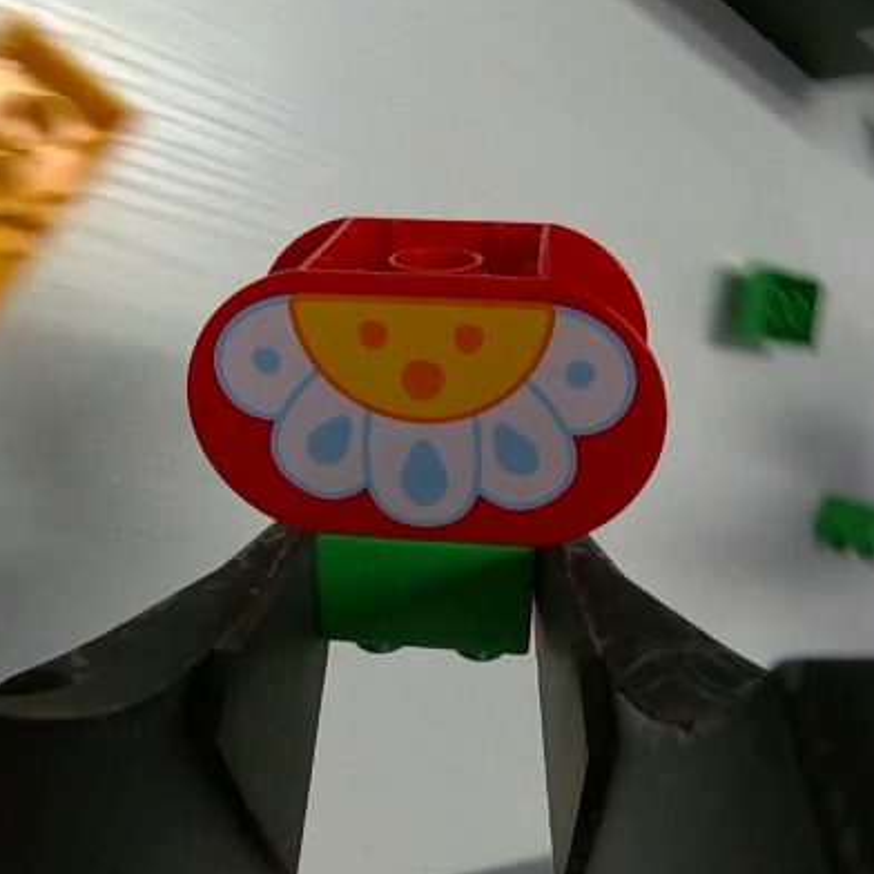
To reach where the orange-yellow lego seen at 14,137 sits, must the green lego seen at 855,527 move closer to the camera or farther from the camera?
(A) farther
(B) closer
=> (B) closer
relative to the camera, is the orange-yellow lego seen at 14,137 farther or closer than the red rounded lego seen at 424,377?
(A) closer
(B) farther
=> (B) farther
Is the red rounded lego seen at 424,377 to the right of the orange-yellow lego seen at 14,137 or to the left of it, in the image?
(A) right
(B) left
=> (A) right
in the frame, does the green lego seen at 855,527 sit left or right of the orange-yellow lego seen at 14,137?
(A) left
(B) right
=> (B) right
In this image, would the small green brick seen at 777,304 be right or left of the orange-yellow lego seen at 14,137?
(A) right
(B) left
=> (A) right
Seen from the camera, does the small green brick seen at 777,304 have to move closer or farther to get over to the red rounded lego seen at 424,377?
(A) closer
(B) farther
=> (A) closer
